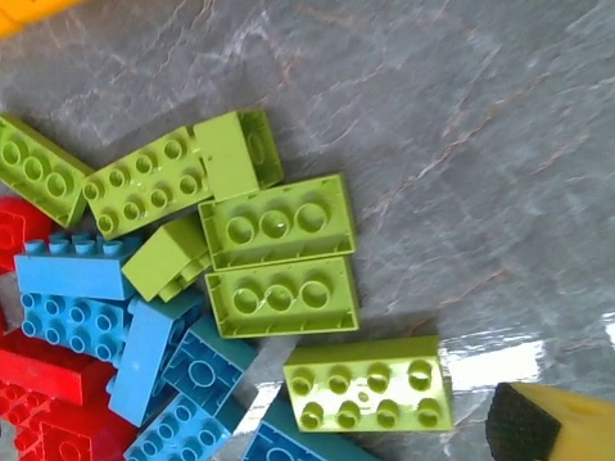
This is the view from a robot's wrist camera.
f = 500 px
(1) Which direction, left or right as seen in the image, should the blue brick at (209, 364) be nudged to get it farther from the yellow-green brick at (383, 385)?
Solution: Left
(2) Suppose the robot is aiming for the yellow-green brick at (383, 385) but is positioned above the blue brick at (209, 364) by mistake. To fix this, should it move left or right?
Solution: Right
